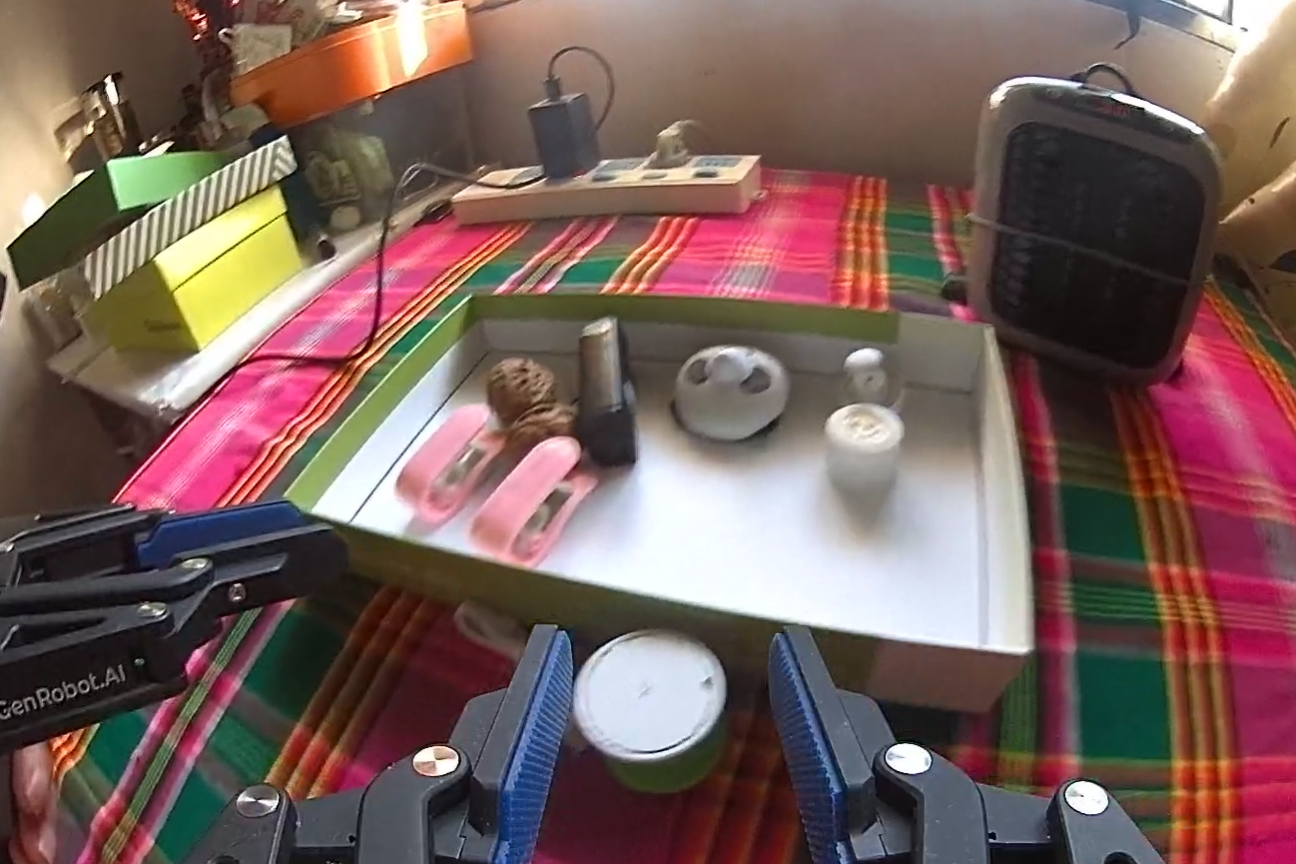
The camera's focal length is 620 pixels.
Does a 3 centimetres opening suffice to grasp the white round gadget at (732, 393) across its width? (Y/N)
N.

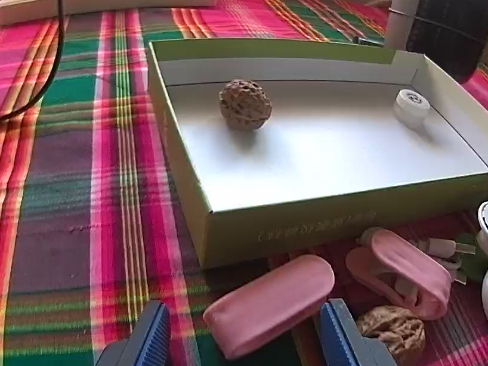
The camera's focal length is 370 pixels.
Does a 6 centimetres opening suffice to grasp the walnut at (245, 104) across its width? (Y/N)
Y.

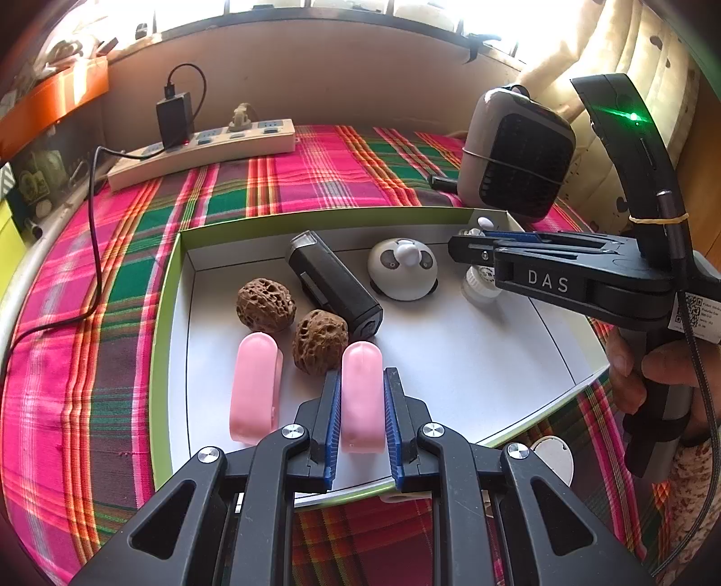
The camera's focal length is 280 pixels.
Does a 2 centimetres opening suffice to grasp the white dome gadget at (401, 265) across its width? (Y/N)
N.

